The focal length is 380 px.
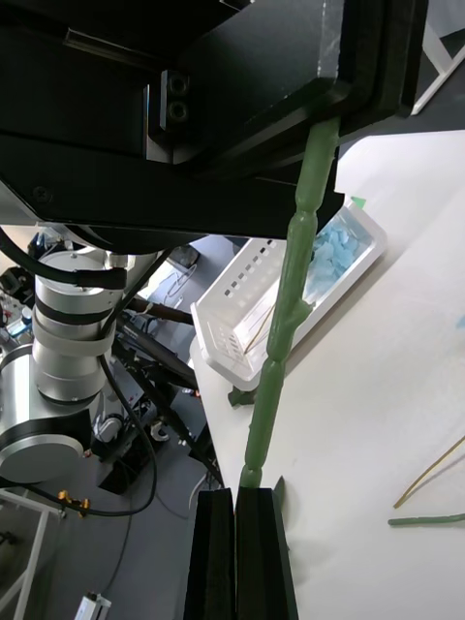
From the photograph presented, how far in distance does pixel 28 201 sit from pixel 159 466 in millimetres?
2497

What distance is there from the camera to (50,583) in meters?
2.64

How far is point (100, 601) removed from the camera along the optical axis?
195.5 cm

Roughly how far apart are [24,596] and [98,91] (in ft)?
11.46

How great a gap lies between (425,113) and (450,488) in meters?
2.43

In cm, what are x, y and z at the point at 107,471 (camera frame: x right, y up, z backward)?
(-81.3, -107.9, -255.3)

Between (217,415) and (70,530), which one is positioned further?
(70,530)

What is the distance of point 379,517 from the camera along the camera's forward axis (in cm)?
40.9

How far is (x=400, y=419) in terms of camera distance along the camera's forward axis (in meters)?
0.46

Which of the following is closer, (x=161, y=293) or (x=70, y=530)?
(x=70, y=530)

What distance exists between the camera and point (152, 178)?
107mm

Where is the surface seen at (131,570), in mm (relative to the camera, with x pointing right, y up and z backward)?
(-513, -1379, -2006)

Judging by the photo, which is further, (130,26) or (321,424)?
(321,424)

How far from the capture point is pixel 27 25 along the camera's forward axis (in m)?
0.09

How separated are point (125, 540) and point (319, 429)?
2.16 m

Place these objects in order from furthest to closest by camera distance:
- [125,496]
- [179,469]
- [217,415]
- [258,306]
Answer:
[125,496]
[179,469]
[258,306]
[217,415]

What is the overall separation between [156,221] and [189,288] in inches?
149.89

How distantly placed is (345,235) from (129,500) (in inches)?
93.31

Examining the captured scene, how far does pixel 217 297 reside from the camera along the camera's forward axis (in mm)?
891

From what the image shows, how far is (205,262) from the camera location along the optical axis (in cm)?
396.8

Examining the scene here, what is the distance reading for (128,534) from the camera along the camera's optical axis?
7.279 ft

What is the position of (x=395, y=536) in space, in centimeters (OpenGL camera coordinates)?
(17.2, -23.1, -38.6)

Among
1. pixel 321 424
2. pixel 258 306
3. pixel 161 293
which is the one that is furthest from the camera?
pixel 161 293
